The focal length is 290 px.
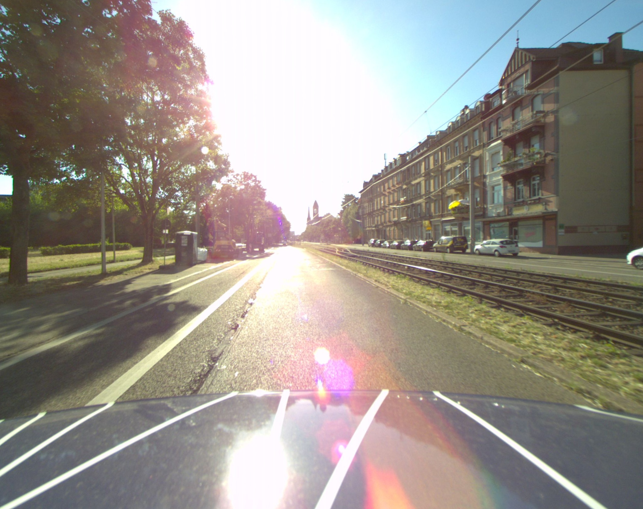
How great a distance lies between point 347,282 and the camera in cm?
1130

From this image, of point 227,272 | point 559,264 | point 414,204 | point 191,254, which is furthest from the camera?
point 414,204

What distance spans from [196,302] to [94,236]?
3003 inches

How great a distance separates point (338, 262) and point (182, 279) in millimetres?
10149

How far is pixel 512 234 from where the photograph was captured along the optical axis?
31.9 m

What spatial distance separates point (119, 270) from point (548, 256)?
105 feet

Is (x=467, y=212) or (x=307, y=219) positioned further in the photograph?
(x=307, y=219)

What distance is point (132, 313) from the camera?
278 inches

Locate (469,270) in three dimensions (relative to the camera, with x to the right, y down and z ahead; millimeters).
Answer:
(7309, 752, 15823)

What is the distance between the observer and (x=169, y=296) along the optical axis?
9.18 m

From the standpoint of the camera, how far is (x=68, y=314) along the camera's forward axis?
6572 mm

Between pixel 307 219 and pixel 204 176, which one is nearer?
pixel 204 176

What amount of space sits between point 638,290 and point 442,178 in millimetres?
36890

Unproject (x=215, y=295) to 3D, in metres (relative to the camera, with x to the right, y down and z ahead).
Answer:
(-3.53, 1.32, 9.24)

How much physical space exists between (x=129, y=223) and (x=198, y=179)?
2455 inches

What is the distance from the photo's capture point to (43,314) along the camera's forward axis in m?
6.48

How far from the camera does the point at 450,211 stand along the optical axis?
43117 millimetres

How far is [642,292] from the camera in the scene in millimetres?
9705

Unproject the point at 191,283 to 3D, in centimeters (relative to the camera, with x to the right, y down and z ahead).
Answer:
(-566, 125, 1201)

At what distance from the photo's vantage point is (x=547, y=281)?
11.5 meters

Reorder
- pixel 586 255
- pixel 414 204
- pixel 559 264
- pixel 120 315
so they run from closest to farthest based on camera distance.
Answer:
pixel 120 315
pixel 559 264
pixel 586 255
pixel 414 204

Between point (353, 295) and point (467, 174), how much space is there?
36293mm

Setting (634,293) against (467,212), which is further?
(467,212)
